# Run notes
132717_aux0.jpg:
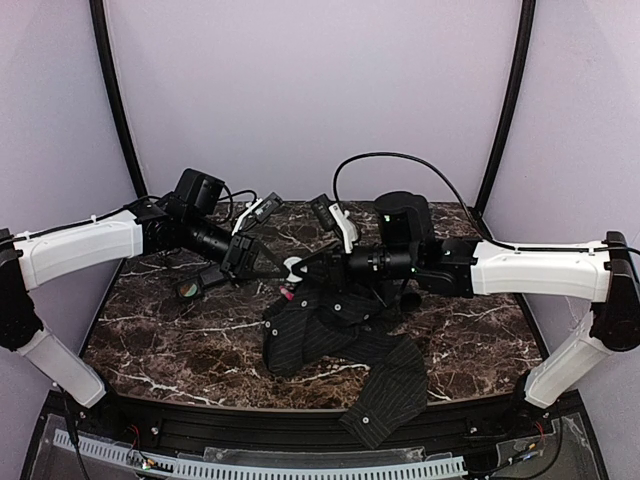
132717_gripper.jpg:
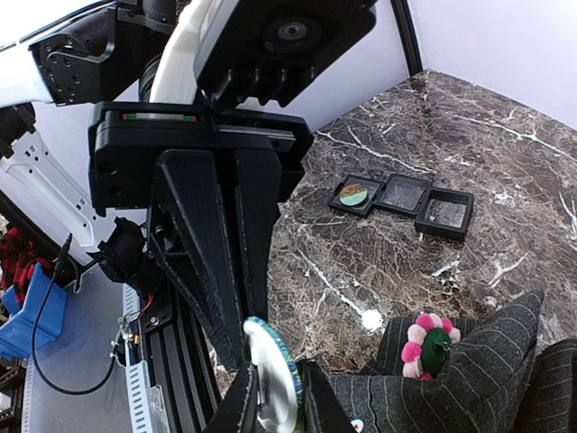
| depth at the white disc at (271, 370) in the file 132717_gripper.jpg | 8 centimetres |
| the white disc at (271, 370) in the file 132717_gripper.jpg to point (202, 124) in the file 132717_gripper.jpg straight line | 9 centimetres |
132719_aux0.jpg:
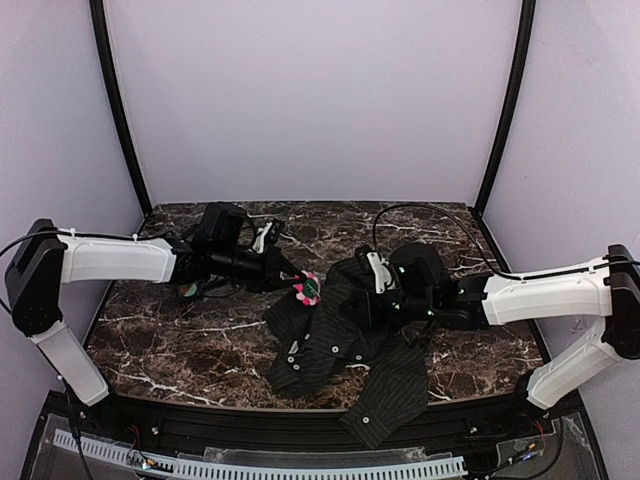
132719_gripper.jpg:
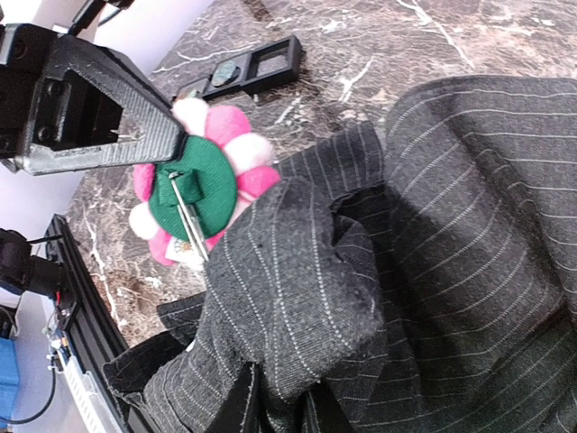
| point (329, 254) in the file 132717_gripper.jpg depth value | 42 centimetres |
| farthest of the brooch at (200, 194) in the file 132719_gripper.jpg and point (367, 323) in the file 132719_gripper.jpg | the brooch at (200, 194) in the file 132719_gripper.jpg |
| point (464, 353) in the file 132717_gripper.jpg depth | 14 centimetres |
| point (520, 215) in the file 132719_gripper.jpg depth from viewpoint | 11 centimetres |
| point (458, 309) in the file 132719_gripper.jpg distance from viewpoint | 12 centimetres |
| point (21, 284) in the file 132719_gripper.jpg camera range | 34 centimetres |
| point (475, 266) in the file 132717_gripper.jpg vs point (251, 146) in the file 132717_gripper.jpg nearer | point (251, 146) in the file 132717_gripper.jpg |
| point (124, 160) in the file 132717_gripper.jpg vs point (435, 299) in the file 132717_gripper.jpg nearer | point (124, 160) in the file 132717_gripper.jpg |
